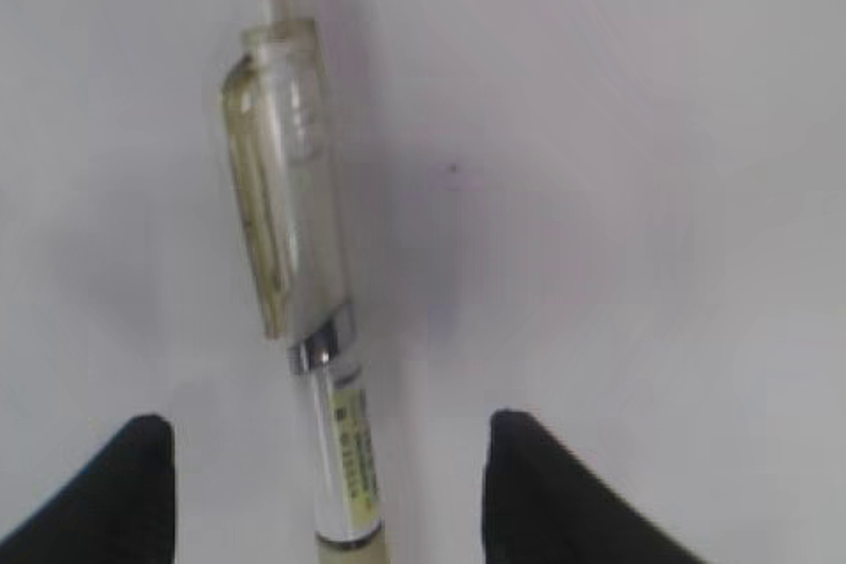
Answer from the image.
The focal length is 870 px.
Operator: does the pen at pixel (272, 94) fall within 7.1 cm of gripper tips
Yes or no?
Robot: Yes.
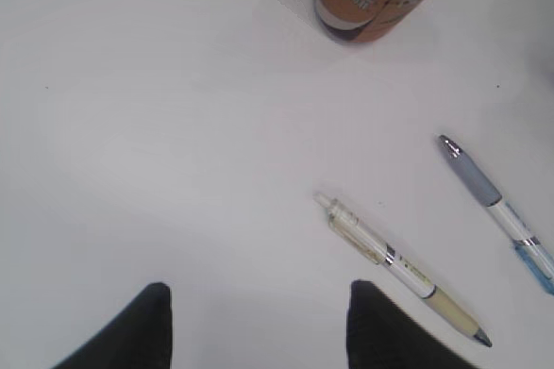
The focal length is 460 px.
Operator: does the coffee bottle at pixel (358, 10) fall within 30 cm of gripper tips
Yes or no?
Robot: Yes.
